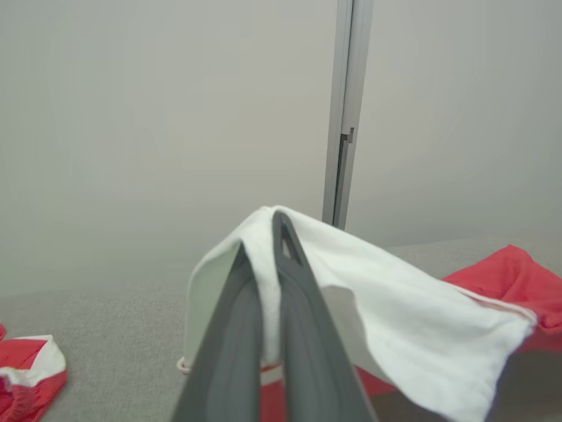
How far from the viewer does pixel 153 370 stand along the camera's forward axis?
0.25 metres

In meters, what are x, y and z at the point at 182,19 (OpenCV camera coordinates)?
(-0.174, -0.340, 0.487)

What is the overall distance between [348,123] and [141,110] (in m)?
0.43

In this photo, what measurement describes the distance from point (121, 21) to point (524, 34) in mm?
841

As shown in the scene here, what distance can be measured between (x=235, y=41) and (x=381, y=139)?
378 millimetres

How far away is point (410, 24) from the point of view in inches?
22.11

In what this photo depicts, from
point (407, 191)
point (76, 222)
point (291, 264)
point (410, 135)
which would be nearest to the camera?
point (291, 264)

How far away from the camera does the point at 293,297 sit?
0.237 feet

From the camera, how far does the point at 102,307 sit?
1.114ft

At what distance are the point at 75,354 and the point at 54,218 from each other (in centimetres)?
44.6

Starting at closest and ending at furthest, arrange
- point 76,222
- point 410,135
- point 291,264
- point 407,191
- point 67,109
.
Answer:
point 291,264
point 67,109
point 76,222
point 410,135
point 407,191

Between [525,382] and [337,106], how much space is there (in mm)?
530

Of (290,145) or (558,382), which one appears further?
(290,145)

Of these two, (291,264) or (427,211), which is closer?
(291,264)

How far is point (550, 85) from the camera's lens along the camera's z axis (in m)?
0.68

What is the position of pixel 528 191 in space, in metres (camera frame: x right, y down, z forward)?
(0.710, -0.056, 0.803)

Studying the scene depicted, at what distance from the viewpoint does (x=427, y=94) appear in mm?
630

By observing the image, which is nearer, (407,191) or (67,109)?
(67,109)

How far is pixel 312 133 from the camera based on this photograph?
61.9 centimetres

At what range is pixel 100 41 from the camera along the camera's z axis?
0.48 meters

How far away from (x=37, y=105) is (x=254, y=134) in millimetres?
407

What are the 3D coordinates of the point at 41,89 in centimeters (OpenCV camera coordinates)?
(-43.4, -22.0, 49.1)

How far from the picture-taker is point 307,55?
1.805 feet
